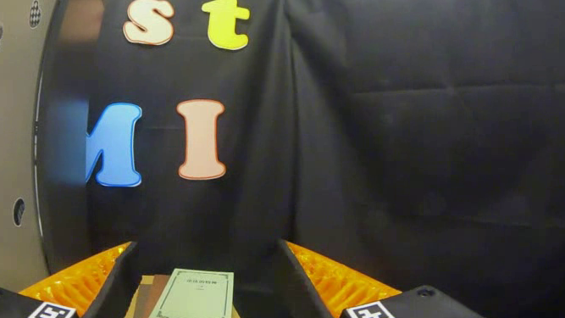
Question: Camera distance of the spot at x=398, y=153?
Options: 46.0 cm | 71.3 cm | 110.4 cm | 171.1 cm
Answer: 71.3 cm

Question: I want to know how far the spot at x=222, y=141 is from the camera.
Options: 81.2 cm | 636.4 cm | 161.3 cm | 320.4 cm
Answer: 81.2 cm

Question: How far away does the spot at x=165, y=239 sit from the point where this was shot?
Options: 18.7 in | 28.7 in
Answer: 28.7 in

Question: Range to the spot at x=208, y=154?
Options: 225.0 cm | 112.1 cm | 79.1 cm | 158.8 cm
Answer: 79.1 cm

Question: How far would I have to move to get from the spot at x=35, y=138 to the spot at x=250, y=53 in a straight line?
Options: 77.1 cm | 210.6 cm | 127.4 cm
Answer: 77.1 cm

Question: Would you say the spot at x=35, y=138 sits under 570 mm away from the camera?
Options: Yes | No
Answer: Yes

